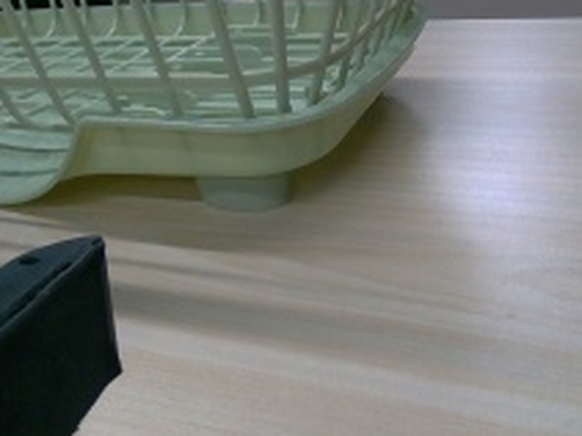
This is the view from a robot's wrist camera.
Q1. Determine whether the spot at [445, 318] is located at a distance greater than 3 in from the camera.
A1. yes

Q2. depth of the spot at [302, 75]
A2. 10.8 in

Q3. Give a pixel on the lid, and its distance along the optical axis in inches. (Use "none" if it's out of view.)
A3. none

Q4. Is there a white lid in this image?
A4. no

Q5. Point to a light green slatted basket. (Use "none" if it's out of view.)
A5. [175, 144]

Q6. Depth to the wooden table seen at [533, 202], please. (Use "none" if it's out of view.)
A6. 10.6 in

